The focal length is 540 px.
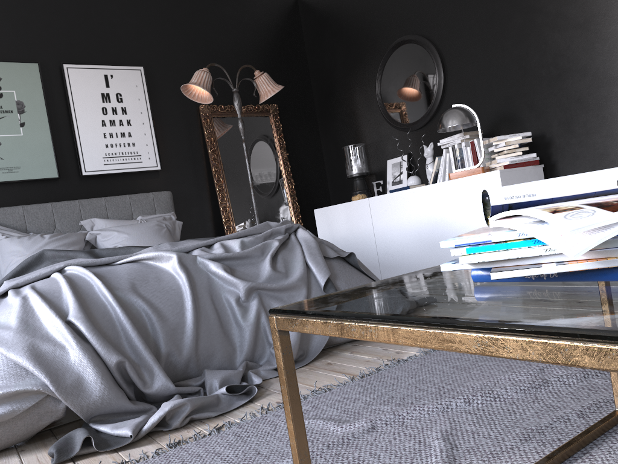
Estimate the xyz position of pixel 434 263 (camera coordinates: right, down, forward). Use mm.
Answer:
(1071, 179, 4556)

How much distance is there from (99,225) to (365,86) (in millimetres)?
3126

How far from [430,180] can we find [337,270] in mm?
2043

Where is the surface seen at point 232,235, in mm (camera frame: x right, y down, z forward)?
(-468, -45, 3253)

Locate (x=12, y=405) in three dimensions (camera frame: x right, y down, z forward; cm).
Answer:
(-117, 64, 211)

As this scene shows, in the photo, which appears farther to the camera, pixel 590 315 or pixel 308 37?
pixel 308 37

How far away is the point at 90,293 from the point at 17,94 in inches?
125

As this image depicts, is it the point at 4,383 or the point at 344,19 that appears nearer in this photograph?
the point at 4,383

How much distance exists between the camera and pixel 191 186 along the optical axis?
5.68m

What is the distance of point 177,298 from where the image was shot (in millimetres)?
2642

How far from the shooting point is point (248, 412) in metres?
2.16

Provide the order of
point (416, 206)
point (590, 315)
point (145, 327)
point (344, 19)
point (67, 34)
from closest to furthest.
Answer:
1. point (590, 315)
2. point (145, 327)
3. point (416, 206)
4. point (67, 34)
5. point (344, 19)

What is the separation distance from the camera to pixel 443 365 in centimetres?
234

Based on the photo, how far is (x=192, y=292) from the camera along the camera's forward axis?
8.76ft

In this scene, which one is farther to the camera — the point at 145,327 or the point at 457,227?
the point at 457,227

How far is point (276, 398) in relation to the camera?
2.28 metres

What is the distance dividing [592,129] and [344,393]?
3012 millimetres

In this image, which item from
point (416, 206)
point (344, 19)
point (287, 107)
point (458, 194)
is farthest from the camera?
point (287, 107)

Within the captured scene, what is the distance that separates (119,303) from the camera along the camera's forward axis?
8.22 feet

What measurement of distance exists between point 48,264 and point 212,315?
1.02 meters

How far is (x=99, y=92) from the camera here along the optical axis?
5.17 metres

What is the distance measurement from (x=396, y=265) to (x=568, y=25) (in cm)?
235

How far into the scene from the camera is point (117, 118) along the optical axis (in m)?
5.24
